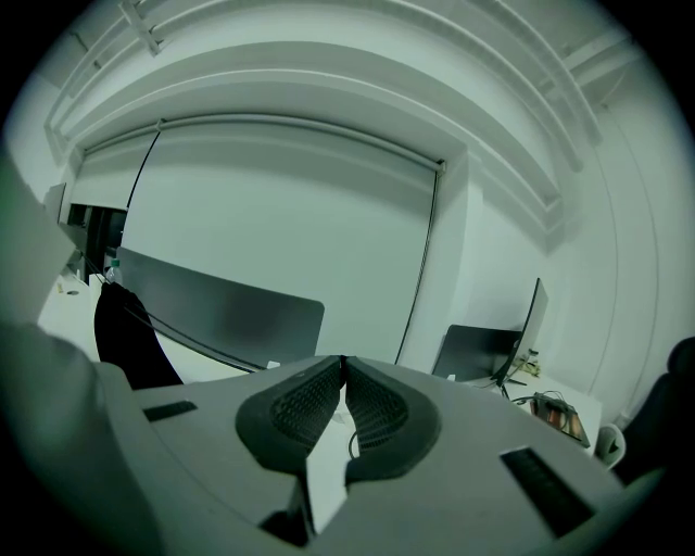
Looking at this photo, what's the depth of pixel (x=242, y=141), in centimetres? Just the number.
57.2

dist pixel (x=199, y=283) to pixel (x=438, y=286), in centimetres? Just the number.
82.7

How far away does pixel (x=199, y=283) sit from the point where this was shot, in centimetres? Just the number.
35.4

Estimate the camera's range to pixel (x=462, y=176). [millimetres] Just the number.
585

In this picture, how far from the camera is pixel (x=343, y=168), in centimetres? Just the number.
66.0

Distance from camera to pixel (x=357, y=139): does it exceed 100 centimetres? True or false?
false

